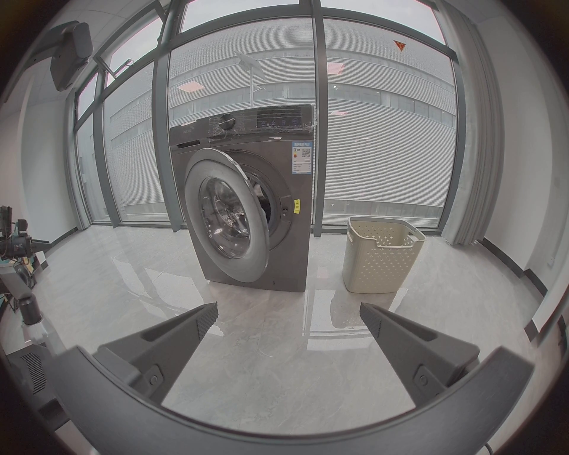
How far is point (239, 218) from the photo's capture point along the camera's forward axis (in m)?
0.640

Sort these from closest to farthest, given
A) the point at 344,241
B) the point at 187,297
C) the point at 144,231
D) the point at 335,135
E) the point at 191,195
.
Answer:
the point at 191,195 < the point at 187,297 < the point at 335,135 < the point at 344,241 < the point at 144,231

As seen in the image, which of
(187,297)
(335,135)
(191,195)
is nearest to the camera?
(191,195)

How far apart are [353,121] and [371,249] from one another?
0.986 metres

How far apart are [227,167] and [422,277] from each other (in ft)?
4.052

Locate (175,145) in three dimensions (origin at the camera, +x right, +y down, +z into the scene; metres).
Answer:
(-0.450, -0.335, 0.509)

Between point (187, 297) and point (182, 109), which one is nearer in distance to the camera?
point (187, 297)

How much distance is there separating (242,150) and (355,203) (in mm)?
1106

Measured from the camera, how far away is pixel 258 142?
1.577ft

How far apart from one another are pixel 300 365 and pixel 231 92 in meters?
1.787

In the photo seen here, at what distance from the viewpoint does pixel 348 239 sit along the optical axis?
0.744m

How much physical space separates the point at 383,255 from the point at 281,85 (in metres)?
1.371

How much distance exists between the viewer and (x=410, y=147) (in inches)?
39.47

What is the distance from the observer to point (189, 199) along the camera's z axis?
1.875ft

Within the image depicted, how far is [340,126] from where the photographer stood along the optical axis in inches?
39.59

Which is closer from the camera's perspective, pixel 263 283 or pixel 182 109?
pixel 263 283

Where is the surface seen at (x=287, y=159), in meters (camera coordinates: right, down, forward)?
(0.010, -0.230, 0.498)

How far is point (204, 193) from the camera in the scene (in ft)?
1.914

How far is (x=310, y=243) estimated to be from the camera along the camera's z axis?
123.0 centimetres

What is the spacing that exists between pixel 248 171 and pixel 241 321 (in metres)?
0.644

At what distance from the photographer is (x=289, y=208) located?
580mm

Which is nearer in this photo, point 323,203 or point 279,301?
point 279,301

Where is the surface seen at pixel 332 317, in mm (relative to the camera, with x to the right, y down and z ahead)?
(220, 416, 635)
